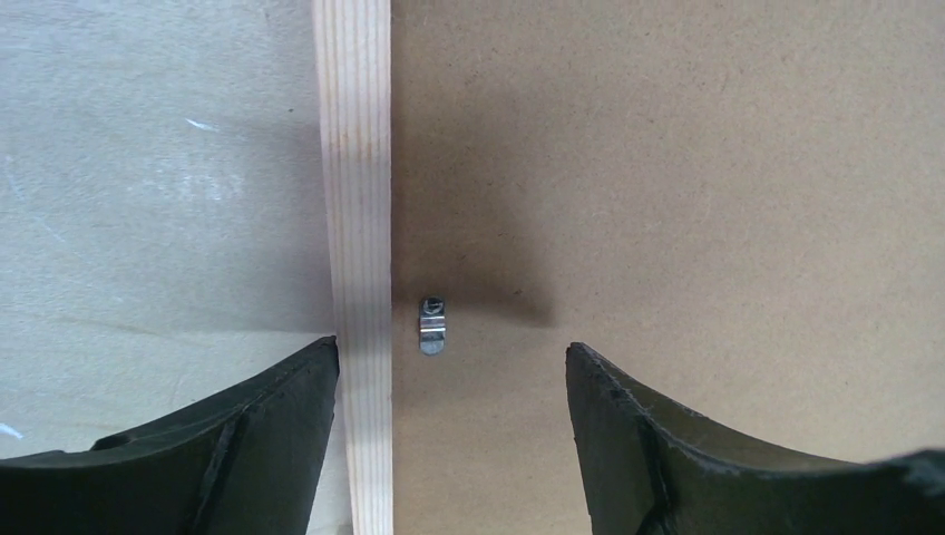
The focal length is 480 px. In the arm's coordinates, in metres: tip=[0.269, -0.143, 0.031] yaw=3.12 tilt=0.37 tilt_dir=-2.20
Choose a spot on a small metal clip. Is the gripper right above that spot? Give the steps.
Small metal clip: pixel (431, 307)
Spot straight below the gripper: (437, 318)
Gap right in the image ~ -0.002 m
Gap up in the image ~ 0.004 m
Image right, in the arm's axes = (cos(yaw), sin(yaw)) = (cos(3.12), sin(3.12)) = (-1.000, 0.022)
Image up, in the arm's axes = (-sin(yaw), cos(yaw)) = (-0.022, -1.000)
Move = gap right * image right + gap up * image up = -0.002 * (-1.000, 0.022) + 0.004 * (-0.022, -1.000) = (0.002, -0.004) m
Target = tip + move = (0.269, -0.143) + (0.002, -0.004) = (0.271, -0.147) m
Distance to move = sqrt(0.002**2 + (-0.004)**2) = 0.004 m
Lined up (within 0.02 m)? 0.004 < 0.02, so yes
